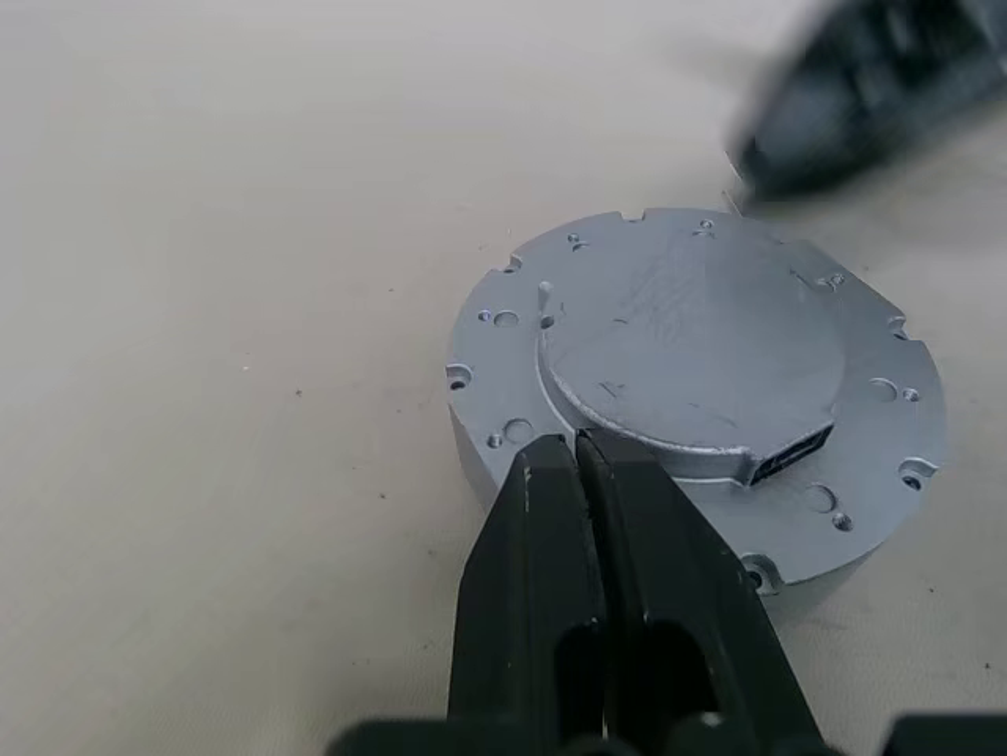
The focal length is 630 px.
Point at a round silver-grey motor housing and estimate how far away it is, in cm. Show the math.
Position in the image: (702, 380)
Edge pixels: (460, 312), (941, 465)
Apparent size = sqrt((941 - 460)**2 + (465 - 312)**2) = 505 px
True size ~ 9.2 cm
Distance = focal length * true size / apparent size = 630 * 9.2 / 505 = 11.5 cm
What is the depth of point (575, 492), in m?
0.08
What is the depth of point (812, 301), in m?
0.12
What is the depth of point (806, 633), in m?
0.12
